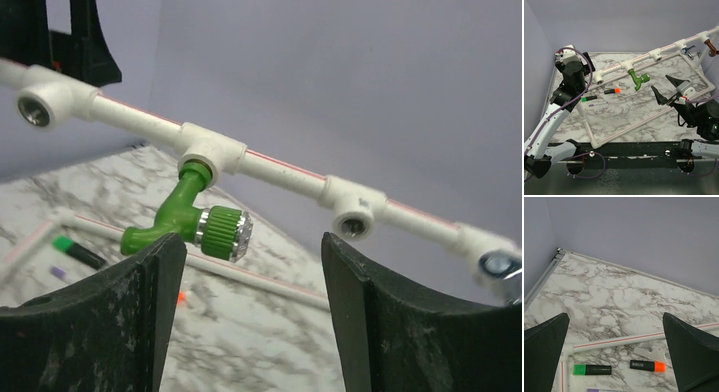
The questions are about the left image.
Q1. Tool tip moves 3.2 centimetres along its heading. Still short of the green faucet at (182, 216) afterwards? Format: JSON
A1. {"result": true}

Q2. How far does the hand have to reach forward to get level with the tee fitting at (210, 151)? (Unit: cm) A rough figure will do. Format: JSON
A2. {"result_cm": 13}

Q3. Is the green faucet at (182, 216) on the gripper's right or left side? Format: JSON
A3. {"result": "left"}

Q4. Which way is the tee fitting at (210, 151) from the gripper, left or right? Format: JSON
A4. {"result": "left"}

